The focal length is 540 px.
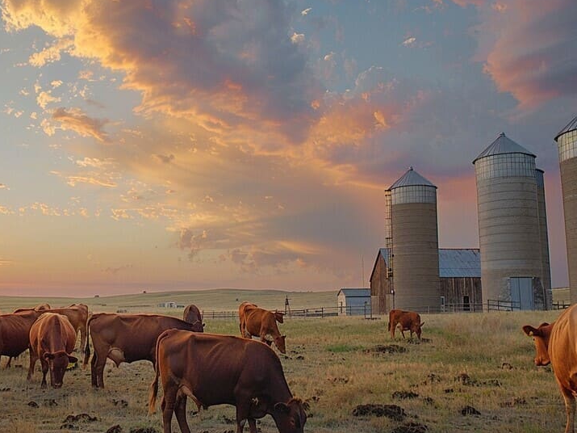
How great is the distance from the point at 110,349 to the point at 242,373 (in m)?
6.37

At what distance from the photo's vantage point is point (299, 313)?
6252 cm

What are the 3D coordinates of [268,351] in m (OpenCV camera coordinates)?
(-0.34, 2.22, 9.02)

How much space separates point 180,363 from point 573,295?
3511cm

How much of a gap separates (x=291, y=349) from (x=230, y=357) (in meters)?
15.1

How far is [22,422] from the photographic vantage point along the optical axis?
9.93 metres

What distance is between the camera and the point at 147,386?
1463 cm

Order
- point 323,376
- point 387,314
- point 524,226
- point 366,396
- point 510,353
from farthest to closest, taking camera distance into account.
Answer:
point 387,314, point 524,226, point 510,353, point 323,376, point 366,396

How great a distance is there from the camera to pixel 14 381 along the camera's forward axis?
48.6ft

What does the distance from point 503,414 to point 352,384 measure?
3.79 metres

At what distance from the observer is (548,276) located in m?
49.0

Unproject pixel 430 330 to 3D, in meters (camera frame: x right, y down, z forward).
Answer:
(7.76, 6.22, 30.38)

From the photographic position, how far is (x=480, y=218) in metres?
45.0

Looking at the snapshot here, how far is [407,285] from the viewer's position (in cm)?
4900

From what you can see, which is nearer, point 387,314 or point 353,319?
point 353,319

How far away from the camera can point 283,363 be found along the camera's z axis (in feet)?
62.3

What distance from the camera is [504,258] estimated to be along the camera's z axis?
4276cm

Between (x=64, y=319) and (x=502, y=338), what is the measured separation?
56.8ft

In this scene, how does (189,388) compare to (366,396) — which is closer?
(189,388)

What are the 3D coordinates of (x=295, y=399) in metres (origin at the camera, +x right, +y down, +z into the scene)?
(0.11, 2.81, 8.41)

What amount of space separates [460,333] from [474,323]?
2.16 meters

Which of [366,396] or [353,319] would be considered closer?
[366,396]

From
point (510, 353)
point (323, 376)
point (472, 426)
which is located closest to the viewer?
point (472, 426)
